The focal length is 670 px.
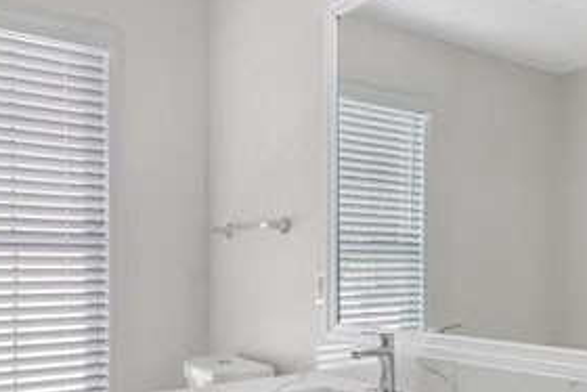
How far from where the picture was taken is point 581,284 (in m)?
1.35

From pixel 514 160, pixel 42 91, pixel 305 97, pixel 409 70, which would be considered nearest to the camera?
pixel 514 160

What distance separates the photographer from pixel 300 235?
2.32 m

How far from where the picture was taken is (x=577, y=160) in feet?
4.53

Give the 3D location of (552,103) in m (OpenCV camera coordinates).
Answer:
(0.58, -0.21, 1.46)

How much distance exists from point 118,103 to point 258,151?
65 centimetres

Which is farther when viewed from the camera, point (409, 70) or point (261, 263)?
point (261, 263)

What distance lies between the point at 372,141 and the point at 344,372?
0.71 m

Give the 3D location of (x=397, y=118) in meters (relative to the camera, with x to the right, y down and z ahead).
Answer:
(0.31, -0.22, 1.96)

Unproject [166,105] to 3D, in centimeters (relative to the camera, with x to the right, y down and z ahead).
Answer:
(-51, -36, 302)

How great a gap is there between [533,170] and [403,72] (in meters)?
0.58

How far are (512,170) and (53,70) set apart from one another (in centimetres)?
192

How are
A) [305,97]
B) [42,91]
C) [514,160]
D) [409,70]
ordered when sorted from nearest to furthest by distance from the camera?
[514,160] < [409,70] < [305,97] < [42,91]

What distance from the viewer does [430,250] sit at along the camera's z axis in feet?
5.88

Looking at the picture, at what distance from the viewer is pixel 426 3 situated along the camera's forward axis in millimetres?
1848

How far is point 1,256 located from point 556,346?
2.06 m

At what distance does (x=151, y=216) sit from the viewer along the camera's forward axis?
9.61 ft

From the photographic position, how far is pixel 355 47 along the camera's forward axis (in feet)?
6.96

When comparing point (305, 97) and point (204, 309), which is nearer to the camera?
point (305, 97)

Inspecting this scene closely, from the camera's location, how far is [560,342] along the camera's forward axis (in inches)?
53.8

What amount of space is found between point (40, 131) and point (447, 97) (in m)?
1.66

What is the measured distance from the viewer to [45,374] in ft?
8.74
